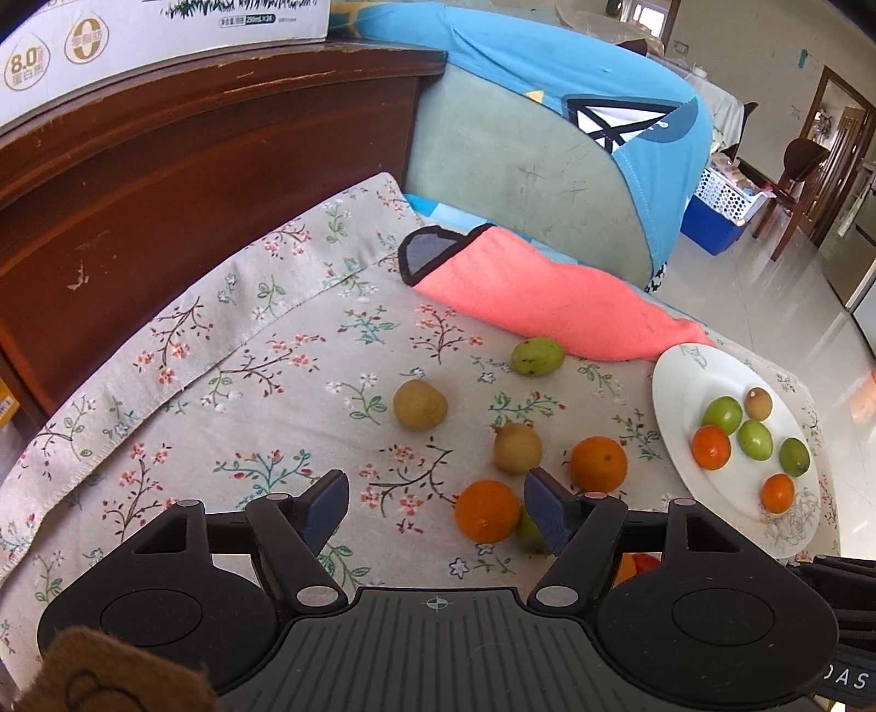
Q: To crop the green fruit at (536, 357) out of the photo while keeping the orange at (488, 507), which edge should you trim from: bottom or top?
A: top
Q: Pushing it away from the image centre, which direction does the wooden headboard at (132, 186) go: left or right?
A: left
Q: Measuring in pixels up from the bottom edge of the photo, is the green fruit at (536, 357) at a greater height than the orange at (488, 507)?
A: yes
